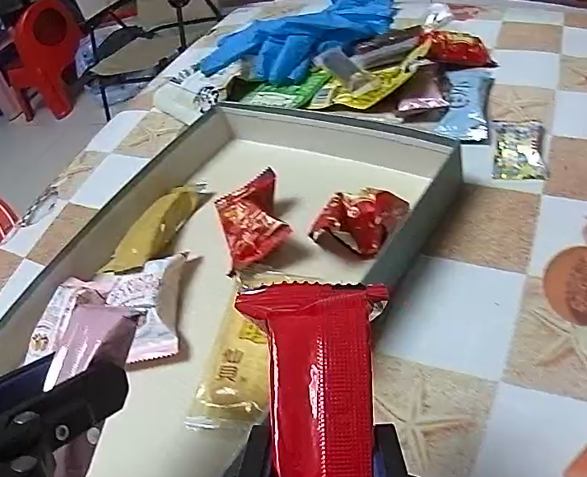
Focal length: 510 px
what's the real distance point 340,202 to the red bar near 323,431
About 179 millimeters.
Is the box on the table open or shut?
It is open at the top.
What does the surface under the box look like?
It is a tabletop with a white and brown checked pattern that has starfish designs on it.
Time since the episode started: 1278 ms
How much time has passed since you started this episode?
1278 ms
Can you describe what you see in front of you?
A shallow, light-coloured box with a dark rim sits on a table and holds several small wrapped packets in red, yellow and pink. A long red packet is close to the camera near my gripper. Behind the box is a pile of more colourful packets with something blue and crumpled on top, and there are chairs in the background.
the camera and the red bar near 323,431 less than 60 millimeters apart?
No.
